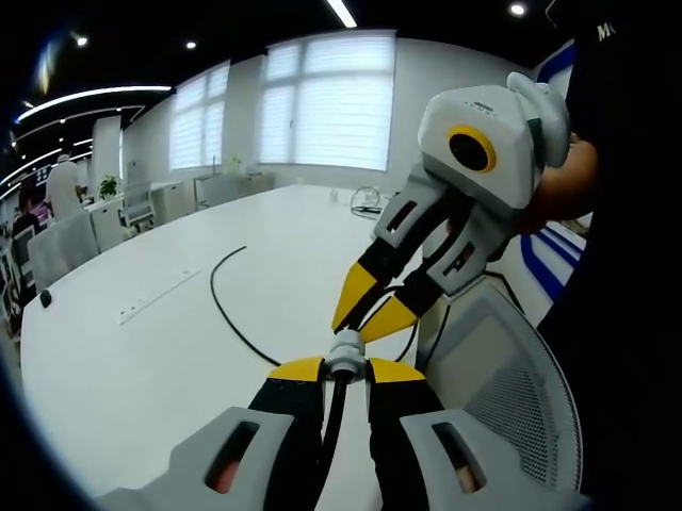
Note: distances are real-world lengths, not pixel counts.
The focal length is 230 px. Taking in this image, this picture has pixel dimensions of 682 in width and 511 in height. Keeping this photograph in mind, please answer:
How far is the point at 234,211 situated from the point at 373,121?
70.96 inches

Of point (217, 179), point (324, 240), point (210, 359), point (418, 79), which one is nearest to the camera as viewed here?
point (210, 359)

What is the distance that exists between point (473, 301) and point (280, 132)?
2.912 m

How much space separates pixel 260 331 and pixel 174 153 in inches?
193.47

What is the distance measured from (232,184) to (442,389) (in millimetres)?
1953

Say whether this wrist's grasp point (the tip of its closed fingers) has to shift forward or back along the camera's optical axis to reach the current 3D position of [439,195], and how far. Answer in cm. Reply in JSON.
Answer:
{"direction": "forward", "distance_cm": 2.6}

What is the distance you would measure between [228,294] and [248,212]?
772mm

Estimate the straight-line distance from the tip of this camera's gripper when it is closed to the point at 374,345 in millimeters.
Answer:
286

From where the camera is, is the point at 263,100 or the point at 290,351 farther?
the point at 263,100

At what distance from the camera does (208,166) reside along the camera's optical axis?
120.08 inches

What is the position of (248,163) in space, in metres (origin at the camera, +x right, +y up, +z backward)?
(-1.346, 1.342, -2.773)

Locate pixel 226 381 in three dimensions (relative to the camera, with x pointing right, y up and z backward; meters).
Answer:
(-0.180, -0.188, -0.272)

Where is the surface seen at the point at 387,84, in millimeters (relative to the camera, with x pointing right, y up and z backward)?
(464, 1882, -1872)

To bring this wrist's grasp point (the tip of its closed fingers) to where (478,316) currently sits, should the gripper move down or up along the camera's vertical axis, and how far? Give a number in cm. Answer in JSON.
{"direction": "down", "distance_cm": 2.9}

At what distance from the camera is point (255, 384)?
0.280m

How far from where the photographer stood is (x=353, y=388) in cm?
29.7

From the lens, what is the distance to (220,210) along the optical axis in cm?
114.6

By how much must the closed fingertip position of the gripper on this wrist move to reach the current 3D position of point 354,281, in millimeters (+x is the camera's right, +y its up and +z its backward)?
(3, 43, -38)

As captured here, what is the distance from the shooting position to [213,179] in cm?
147.6

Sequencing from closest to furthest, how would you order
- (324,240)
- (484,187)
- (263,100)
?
(484,187)
(324,240)
(263,100)

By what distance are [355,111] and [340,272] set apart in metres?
2.236

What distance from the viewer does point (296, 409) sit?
6.4cm

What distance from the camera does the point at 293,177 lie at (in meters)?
2.638

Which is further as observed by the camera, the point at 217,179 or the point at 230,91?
the point at 230,91

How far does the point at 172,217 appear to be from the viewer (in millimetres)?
2721

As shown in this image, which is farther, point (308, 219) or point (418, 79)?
point (418, 79)

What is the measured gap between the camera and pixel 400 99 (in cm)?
189.4
